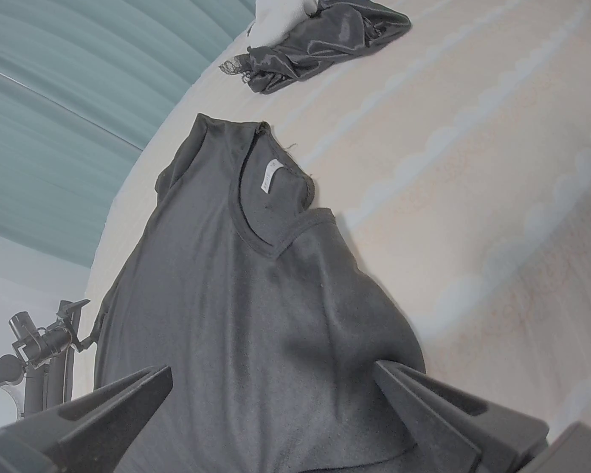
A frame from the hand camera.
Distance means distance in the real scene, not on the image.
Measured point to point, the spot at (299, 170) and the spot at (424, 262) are 12.1 centimeters apart.
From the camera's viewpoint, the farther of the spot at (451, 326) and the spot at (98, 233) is the spot at (98, 233).
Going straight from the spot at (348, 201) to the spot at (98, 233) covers 246.7 centimeters.
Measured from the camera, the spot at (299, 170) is 18.4 centimeters away.
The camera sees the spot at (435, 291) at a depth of 9.8 centimeters.
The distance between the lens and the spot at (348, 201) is 15.0 centimeters.
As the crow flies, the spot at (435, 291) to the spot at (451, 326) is 1.8 centimeters.
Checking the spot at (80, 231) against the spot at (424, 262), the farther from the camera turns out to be the spot at (80, 231).
